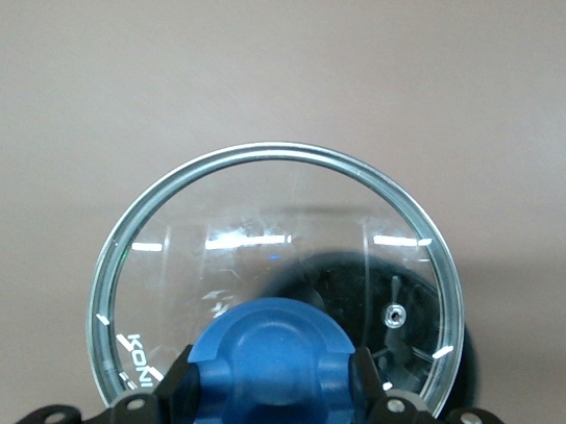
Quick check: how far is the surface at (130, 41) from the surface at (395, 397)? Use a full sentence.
The vector from the surface at (130, 41) to the surface at (395, 397) has a length of 33 cm.
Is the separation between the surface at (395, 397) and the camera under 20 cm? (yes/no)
Yes
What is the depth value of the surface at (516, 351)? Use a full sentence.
The distance from the camera to the surface at (516, 351) is 35 cm.
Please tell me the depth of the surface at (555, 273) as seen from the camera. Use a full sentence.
As far as I can tell, the surface at (555, 273) is 34 cm from the camera.
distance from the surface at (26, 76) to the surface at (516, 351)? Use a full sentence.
The vector from the surface at (26, 76) to the surface at (516, 351) has a length of 48 cm.
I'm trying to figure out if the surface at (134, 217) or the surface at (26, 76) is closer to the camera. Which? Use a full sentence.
Comparing the surface at (134, 217) with the surface at (26, 76), the nearer to the camera is the surface at (134, 217).
